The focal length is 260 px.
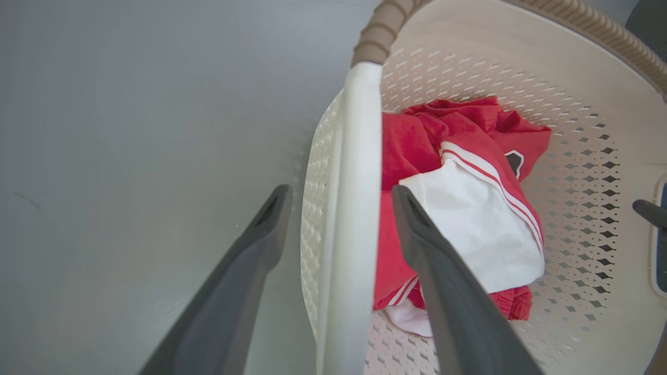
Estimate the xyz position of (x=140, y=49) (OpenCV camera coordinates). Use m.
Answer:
(-0.146, -0.099, 0.188)

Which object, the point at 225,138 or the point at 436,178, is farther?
the point at 225,138

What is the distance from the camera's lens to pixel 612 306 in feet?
0.59

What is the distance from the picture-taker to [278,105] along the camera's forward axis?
0.23m

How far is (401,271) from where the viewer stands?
159mm

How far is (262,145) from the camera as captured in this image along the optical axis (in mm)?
222

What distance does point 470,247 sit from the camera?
0.540 feet

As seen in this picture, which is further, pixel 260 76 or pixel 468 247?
pixel 260 76

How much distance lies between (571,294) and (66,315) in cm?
39.5

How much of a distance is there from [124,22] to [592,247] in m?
0.41

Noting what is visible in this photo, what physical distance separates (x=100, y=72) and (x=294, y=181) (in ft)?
0.55

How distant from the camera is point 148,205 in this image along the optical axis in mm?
193

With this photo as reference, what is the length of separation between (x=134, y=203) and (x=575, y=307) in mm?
359

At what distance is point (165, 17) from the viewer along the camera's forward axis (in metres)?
0.19

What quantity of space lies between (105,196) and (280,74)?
0.550 ft

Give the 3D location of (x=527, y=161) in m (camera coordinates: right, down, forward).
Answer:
(0.162, -0.015, 0.207)

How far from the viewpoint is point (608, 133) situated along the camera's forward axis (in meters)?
0.19

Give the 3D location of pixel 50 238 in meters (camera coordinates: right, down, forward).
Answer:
(-0.200, 0.042, 0.170)

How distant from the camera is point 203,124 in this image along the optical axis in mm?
206

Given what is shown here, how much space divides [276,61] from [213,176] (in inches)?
4.50

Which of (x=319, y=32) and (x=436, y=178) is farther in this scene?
(x=319, y=32)
